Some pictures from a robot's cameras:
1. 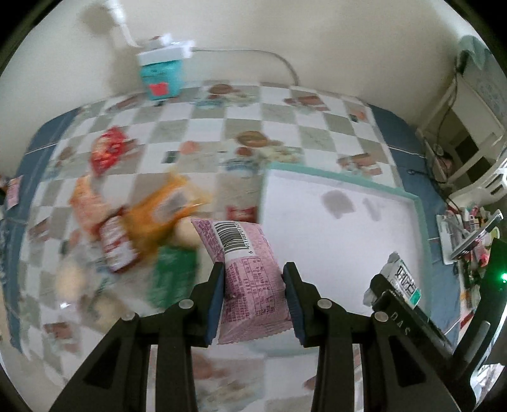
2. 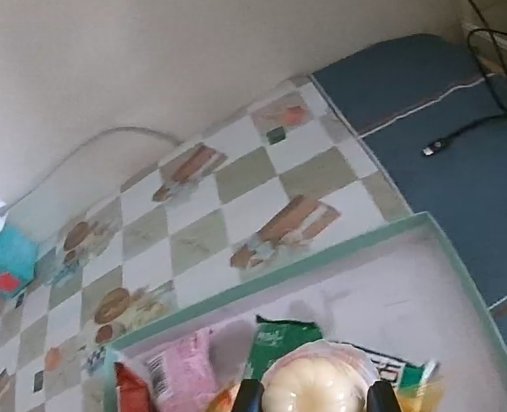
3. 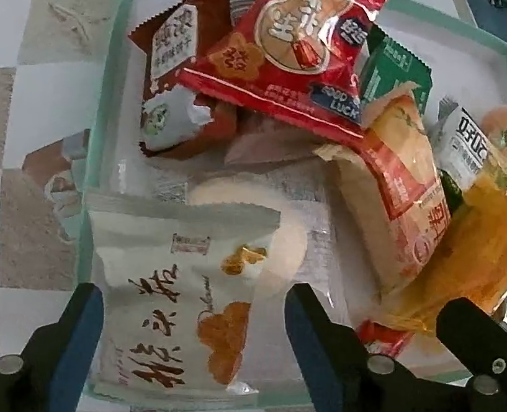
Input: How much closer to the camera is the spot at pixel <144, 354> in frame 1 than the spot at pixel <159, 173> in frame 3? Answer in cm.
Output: 12.1 cm
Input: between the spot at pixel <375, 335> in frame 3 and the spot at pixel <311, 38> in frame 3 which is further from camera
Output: The spot at pixel <375, 335> in frame 3
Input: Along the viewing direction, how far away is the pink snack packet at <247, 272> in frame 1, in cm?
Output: 10.6 cm
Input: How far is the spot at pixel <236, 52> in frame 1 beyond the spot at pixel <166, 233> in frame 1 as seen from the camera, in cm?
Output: 9.7 cm
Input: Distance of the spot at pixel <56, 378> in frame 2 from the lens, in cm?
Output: 37.8 cm
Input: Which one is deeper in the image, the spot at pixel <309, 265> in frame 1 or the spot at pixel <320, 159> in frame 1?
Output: The spot at pixel <320, 159> in frame 1
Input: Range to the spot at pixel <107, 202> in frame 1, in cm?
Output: 24.1 cm
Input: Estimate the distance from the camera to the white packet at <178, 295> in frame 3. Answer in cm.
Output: 12.1 cm
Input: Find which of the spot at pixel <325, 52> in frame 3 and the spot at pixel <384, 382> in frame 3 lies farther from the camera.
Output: The spot at pixel <325, 52> in frame 3
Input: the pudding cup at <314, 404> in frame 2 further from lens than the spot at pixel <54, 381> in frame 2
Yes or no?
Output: No
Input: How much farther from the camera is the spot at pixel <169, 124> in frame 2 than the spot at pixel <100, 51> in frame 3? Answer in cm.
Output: 34.4 cm
